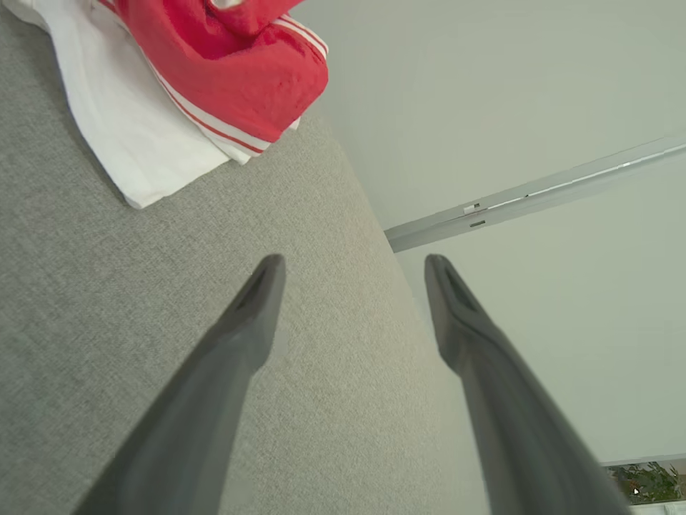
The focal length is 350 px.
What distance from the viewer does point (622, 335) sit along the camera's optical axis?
926 millimetres

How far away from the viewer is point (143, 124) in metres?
0.178

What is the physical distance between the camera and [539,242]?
0.825 metres

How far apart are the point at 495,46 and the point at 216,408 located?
0.759 m

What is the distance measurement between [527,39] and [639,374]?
976mm

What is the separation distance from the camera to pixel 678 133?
638 mm

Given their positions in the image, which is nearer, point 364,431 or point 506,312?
point 364,431

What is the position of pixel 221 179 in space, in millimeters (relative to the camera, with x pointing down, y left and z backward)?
(-50, 78, -223)

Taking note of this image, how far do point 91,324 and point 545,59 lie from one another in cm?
77.7

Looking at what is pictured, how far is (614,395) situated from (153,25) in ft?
4.537

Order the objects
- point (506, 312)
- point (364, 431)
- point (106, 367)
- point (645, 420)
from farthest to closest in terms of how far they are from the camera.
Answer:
point (645, 420)
point (506, 312)
point (364, 431)
point (106, 367)

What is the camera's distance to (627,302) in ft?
2.850

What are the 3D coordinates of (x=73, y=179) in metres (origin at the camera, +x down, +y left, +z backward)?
(-0.033, 0.116, -0.147)

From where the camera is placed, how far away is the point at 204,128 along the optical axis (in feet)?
0.668

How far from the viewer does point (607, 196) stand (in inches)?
29.02

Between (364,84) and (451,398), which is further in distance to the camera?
(364,84)

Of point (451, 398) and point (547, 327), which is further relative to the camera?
point (547, 327)

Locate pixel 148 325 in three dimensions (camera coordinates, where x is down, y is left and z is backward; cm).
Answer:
(3.2, 9.1, -16.3)

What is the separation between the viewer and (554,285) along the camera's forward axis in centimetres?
88.3

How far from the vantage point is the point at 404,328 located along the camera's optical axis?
451mm

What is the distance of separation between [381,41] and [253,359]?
0.722 meters

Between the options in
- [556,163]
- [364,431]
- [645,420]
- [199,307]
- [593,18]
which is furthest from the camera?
[645,420]

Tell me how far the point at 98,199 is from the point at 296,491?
0.201 meters
